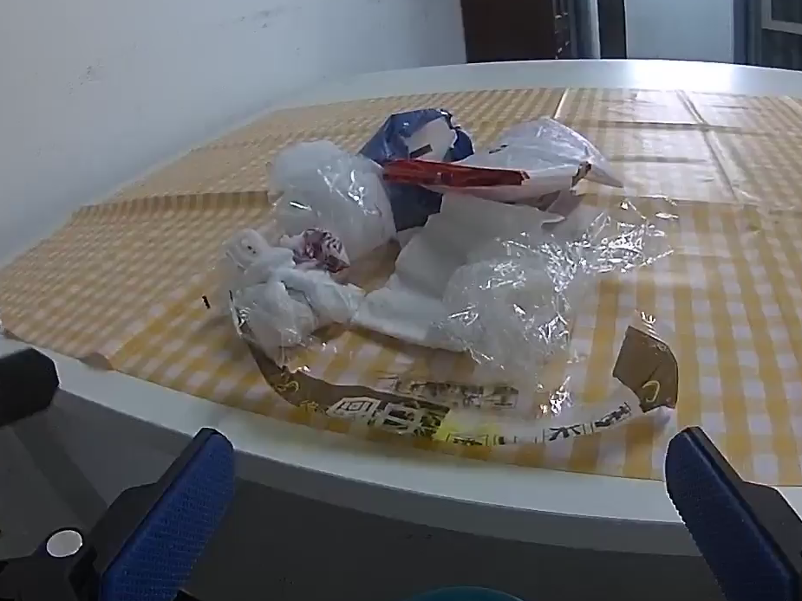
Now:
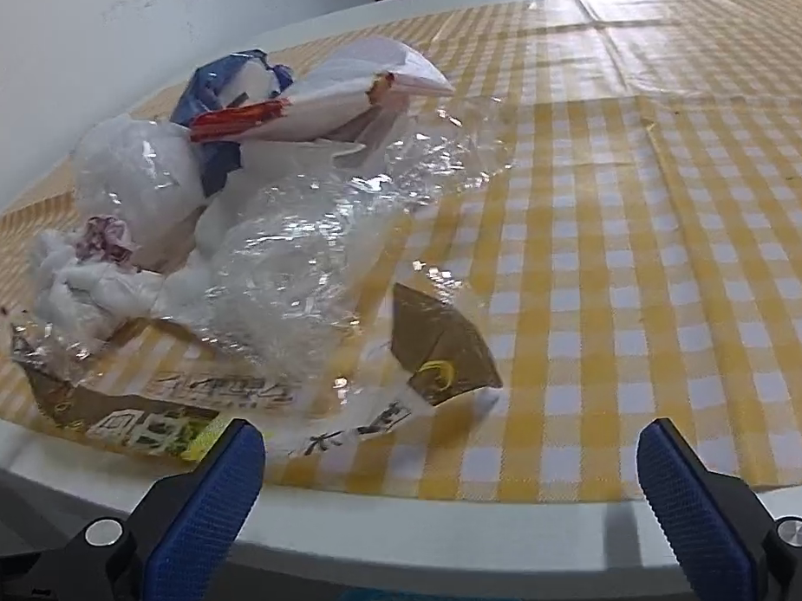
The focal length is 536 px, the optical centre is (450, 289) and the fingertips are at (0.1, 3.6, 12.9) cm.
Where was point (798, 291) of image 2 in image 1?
out of view
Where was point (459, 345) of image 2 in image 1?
[668, 374]
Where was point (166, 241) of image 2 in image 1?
[360, 261]
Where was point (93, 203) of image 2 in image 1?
[297, 215]
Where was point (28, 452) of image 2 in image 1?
[225, 424]
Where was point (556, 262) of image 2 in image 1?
[697, 329]
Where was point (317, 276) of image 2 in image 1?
[552, 315]
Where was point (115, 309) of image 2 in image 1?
[324, 312]
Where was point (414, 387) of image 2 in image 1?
[638, 398]
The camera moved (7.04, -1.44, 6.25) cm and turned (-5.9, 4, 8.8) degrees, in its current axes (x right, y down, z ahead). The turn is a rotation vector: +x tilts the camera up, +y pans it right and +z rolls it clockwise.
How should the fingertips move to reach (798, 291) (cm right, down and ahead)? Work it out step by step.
In image 1: out of view, so can't triangulate
Depth ≈ 16.3 cm
Right of the camera ≈ 12.5 cm
Down from the camera ≈ 0.1 cm
Offset = (right, down, depth) − fingertips = (12.5, 0.1, 16.3) − (0.1, 3.6, 12.9) = (12.4, -3.5, 3.4) cm
Is that point where the fingertips would close? no
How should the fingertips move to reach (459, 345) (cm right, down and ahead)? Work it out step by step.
In image 1: (668, 374)
Lens distortion: too large to triangulate
Depth ≈ 13.9 cm
Right of the camera = (x − centre x) × depth / focal length = (459 − 450) × 13.9 / 536 = 0.2 cm
Down from the camera = (y − centre y) × depth / focal length = (345 − 289) × 13.9 / 536 = 1.5 cm
Offset = (right, down, depth) − fingertips = (0.2, 1.5, 13.9) − (0.1, 3.6, 12.9) = (0.1, -2.1, 1.0) cm
Is that point where the fingertips would close? no
